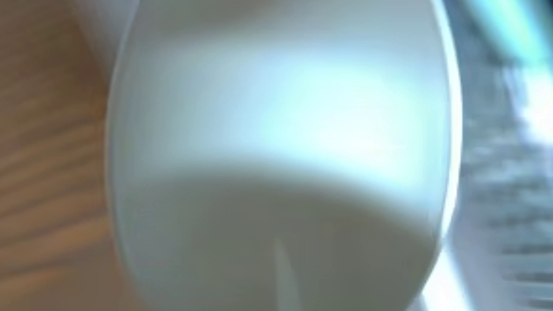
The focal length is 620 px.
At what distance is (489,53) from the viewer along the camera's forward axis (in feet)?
1.022

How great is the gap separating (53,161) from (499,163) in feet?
0.743

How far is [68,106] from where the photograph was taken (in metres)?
0.323

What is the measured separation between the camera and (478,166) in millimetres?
308

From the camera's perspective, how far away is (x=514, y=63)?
309mm

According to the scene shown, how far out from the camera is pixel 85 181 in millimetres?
316

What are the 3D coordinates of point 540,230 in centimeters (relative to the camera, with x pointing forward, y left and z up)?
(29.9, -12.9, -3.7)

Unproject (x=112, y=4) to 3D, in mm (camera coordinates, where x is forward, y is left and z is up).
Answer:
(333, 87, 79)

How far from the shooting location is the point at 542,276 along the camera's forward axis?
0.299 meters

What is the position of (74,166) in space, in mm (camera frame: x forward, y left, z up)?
(318, 105, -6)

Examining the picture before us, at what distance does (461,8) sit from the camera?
31.7 cm

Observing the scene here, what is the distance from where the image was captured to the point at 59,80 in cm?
32.6

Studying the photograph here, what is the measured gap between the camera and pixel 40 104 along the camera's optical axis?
324 millimetres
